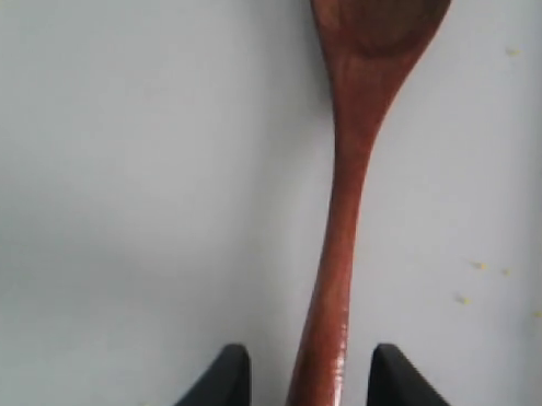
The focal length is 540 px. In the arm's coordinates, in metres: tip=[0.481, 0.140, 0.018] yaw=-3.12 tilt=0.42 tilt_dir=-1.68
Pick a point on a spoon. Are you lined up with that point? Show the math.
Spoon: at (341, 251)
Going straight down, the gripper lands at: (312, 382)
Error right in the image ~ 0.007 m
Error up in the image ~ 0.029 m
Image right, in the arm's axes = (cos(yaw), sin(yaw)) = (cos(-3.12), sin(-3.12)) = (-1.000, -0.022)
Image up, in the arm's axes = (-sin(yaw), cos(yaw)) = (0.022, -1.000)
Move = error right * image right + error up * image up = 0.007 * (-1.000, -0.022) + 0.029 * (0.022, -1.000) = (-0.006, -0.029) m
Goal = tip + move = (0.481, 0.140) + (-0.006, -0.029) = (0.475, 0.111) m
Length of the move = sqrt((-0.006)**2 + (-0.029)**2) = 0.030 m
Lined up (within 0.02 m)? 0.030 >= 0.02, so no
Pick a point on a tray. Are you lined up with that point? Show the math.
Tray: at (131, 164)
Going straight down, the gripper lands at: (312, 382)
Error right in the image ~ -0.047 m
Error up in the image ~ 0.052 m
Image right, in the arm's axes = (cos(yaw), sin(yaw)) = (cos(-3.12), sin(-3.12)) = (-1.000, -0.022)
Image up, in the arm's axes = (-sin(yaw), cos(yaw)) = (0.022, -1.000)
Move = error right * image right + error up * image up = -0.047 * (-1.000, -0.022) + 0.052 * (0.022, -1.000) = (0.048, -0.051) m
Goal = tip + move = (0.481, 0.140) + (0.048, -0.051) = (0.529, 0.089) m
Length of the move = sqrt(0.048**2 + (-0.051)**2) = 0.070 m
Lined up (within 0.02 m)? 0.070 >= 0.02, so no
